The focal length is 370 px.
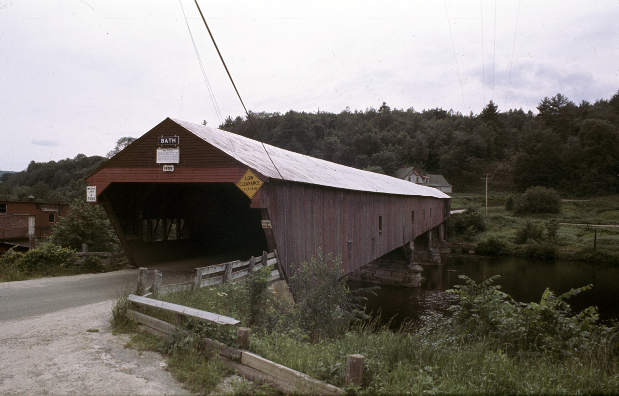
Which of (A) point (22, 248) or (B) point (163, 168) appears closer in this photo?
(B) point (163, 168)

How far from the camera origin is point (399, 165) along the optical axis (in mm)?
76188

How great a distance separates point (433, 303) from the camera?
18438mm

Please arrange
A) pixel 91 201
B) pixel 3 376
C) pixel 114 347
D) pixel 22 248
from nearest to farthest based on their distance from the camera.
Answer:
pixel 3 376
pixel 114 347
pixel 91 201
pixel 22 248

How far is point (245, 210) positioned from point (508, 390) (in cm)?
1251

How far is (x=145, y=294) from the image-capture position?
5.69 m

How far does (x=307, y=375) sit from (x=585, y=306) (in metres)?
20.5

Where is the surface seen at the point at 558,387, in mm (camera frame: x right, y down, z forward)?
(2425, 1840, 3564)

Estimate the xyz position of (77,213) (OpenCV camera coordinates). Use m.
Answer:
(-8.55, 0.59, 13.51)

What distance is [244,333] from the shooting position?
407cm

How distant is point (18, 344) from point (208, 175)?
15.1ft

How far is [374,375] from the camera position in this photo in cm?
354

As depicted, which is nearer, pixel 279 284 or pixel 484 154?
pixel 279 284

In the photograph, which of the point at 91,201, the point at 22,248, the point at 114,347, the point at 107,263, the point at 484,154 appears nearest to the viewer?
the point at 114,347

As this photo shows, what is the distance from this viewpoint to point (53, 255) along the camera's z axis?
1076 cm

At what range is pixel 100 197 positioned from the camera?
9.77 m

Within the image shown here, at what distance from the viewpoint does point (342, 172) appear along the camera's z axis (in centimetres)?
1490

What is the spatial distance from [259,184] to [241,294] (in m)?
2.40

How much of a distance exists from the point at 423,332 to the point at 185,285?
499cm

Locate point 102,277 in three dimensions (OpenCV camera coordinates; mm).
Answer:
(-5709, 2190, 10117)

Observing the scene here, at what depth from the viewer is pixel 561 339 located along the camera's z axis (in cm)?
570

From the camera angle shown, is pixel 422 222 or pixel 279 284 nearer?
pixel 279 284

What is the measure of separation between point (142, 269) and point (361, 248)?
8.79 meters
